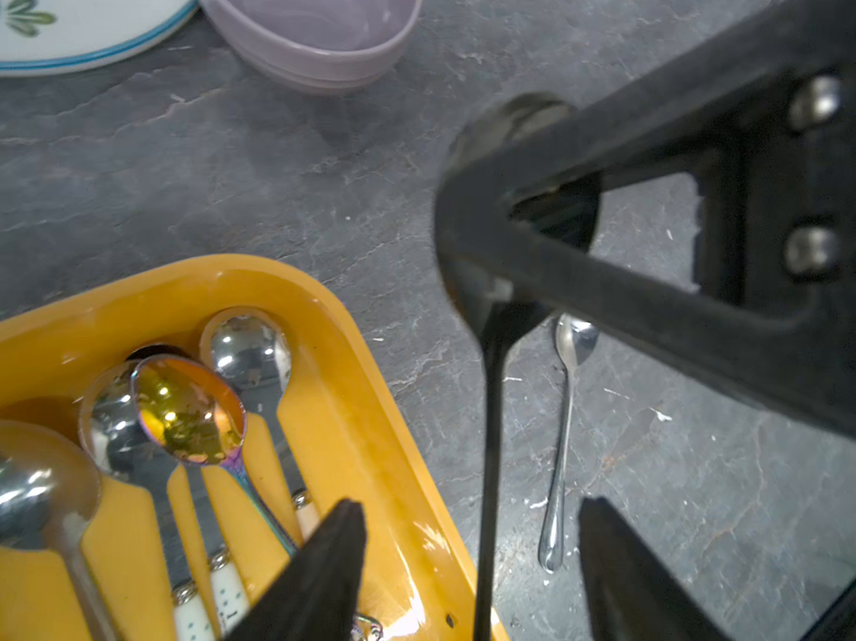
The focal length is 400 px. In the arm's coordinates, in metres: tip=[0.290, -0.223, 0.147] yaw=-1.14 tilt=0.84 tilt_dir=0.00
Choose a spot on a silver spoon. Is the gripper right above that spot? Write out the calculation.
Silver spoon: pixel (24, 479)
Spot straight below the gripper: (365, 458)
Gap right in the image ≈ -0.128 m
Gap up in the image ≈ -0.001 m
Image right, in the arm's axes = (cos(yaw), sin(yaw)) = (cos(-1.14), sin(-1.14)) = (0.418, -0.909)
Image up, in the arm's axes = (-sin(yaw), cos(yaw)) = (0.909, 0.418)
Move = gap right · image right + gap up · image up = -0.128 · (0.418, -0.909) + (-0.001) · (0.909, 0.418) = (-0.054, 0.116) m
New position = tip + move = (0.290, -0.223) + (-0.054, 0.116) = (0.236, -0.107) m
Length of the move = √((-0.054)² + 0.116²) = 0.128 m
Lined up (within 0.02 m)? 0.128 ≥ 0.02, so no
